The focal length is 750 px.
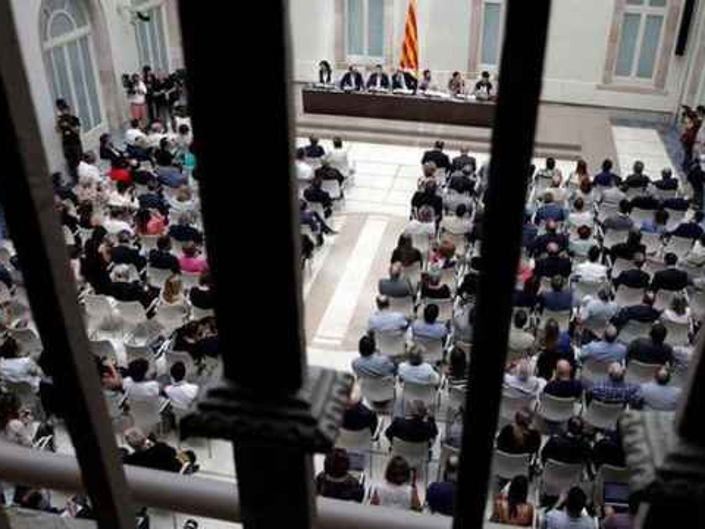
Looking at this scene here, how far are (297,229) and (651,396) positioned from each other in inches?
240

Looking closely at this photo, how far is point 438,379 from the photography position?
745cm

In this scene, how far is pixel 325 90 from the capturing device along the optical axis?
1774 centimetres

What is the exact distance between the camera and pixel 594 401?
6.87 meters

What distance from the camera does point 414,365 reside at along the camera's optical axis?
292 inches

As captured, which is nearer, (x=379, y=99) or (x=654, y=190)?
(x=654, y=190)

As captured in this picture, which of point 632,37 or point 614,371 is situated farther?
point 632,37

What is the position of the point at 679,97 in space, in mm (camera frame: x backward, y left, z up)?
(-18164, -8067, 4116)

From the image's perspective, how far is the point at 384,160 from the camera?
51.9 feet

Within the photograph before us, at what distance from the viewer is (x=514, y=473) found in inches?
249

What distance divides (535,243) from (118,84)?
10563 millimetres

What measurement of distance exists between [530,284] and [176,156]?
25.8 ft

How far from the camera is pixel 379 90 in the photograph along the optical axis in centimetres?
1754

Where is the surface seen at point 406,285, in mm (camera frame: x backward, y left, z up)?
(-9067, -653, -259)

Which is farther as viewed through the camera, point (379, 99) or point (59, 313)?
point (379, 99)

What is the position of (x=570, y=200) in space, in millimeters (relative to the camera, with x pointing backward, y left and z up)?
(-12528, -3693, 1082)

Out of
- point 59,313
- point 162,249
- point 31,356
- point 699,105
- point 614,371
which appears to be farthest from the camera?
point 699,105

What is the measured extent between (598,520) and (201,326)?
434 cm

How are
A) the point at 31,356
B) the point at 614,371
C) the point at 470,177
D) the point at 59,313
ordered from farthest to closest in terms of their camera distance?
the point at 470,177, the point at 31,356, the point at 614,371, the point at 59,313

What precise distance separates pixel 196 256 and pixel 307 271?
2.01m

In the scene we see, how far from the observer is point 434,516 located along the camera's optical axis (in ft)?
4.87

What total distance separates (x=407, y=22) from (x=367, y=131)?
2.81 metres

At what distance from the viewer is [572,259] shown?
10.3 meters
